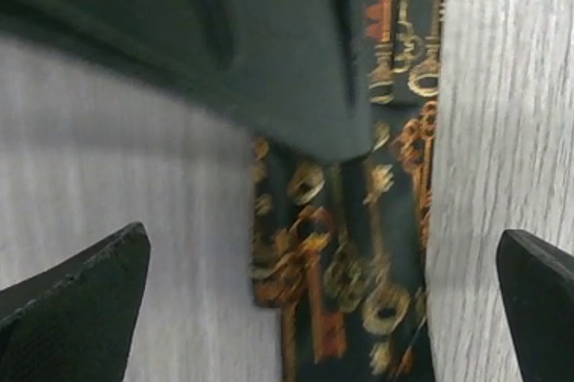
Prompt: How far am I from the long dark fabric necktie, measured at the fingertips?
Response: 1.5 centimeters

